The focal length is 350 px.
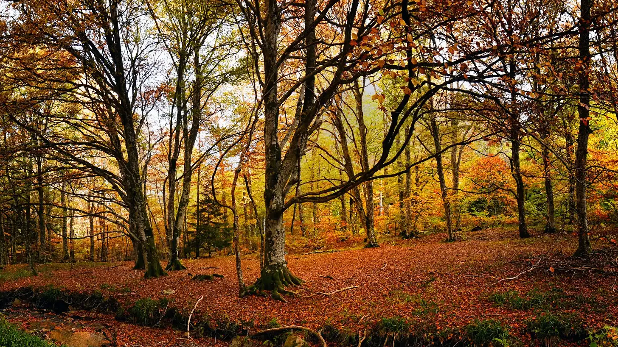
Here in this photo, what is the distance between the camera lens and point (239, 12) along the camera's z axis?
13.3 meters

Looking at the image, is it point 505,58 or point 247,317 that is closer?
point 505,58

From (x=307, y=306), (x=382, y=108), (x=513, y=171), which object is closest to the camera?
(x=382, y=108)

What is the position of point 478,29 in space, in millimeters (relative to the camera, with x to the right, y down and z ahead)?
(3049, -2617, 6910)

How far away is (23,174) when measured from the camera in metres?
13.6

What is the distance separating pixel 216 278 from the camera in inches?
449

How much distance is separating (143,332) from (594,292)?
9.33 meters

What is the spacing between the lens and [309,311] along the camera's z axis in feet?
24.9

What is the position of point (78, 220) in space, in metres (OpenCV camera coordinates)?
(-25.83, 5.32, 36.40)

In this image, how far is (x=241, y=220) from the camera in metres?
29.8

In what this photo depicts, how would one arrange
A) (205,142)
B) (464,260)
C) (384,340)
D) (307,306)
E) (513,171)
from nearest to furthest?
(384,340) < (307,306) < (464,260) < (513,171) < (205,142)

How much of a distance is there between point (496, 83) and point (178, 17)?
15.4 meters

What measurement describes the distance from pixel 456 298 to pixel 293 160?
471cm

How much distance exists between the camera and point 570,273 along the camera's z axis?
801 cm

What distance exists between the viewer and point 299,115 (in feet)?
33.9

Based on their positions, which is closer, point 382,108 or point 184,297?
point 382,108

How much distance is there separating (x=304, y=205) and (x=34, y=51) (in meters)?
20.8

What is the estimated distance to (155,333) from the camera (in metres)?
7.78

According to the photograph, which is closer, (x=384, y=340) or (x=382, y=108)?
(x=382, y=108)

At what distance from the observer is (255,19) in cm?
1172

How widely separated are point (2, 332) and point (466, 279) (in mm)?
9638

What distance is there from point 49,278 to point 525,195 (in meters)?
25.3

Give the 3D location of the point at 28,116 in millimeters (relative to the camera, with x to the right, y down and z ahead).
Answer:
(-13740, -2787, 15919)
